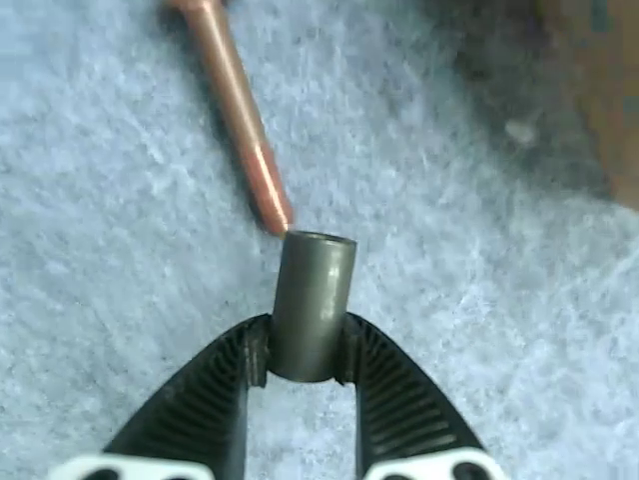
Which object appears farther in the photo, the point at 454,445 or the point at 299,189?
the point at 299,189

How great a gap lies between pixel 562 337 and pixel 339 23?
12.2 cm

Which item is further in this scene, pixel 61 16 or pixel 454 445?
pixel 61 16

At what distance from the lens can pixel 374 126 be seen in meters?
0.129

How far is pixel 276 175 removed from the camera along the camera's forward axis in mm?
127

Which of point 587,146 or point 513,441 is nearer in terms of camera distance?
point 587,146

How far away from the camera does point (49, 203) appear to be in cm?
13.3

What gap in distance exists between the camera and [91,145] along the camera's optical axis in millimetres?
128

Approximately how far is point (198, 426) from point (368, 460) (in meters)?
0.031

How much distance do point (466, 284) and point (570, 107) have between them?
6.0 centimetres

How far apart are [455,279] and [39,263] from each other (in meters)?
0.129

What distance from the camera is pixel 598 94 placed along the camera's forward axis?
0.379ft

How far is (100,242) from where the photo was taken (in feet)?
0.448

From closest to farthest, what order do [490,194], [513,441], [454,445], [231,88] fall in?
[454,445] < [231,88] < [490,194] < [513,441]

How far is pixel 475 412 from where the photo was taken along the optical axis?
16.1 cm

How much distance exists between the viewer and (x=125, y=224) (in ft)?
0.444

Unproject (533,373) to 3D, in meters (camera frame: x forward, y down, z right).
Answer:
(0.157, 0.046, 0.070)

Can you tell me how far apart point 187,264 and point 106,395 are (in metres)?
0.056

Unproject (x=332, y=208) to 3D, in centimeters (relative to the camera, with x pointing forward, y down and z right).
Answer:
(13.6, -1.0, 0.1)

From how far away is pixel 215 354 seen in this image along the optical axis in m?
0.102

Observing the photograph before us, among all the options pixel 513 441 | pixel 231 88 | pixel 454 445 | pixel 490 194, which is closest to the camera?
pixel 454 445

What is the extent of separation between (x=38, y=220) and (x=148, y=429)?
87 mm

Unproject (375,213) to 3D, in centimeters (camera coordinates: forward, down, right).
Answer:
(13.7, -0.8, 1.4)
